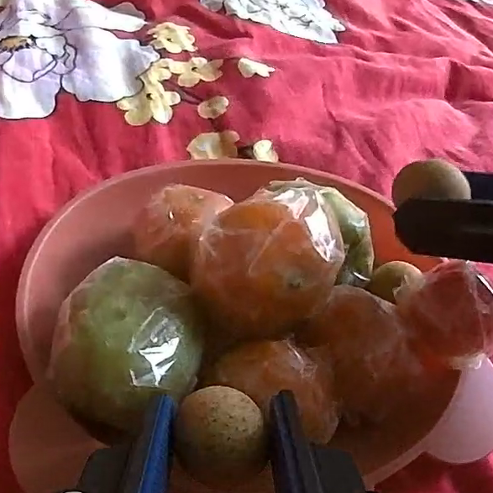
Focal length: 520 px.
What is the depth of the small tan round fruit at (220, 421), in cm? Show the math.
Actual size ≈ 2.3 cm
Endpoints: (220, 386), (220, 487)
Size in pixels = 487 - 386 = 101 px
Depth = focal length * actual size / size in pixels = 520 * 2.3 / 101 = 11.8 cm
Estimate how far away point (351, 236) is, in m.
0.17
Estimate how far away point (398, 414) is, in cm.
15.5
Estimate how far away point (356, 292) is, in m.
0.16
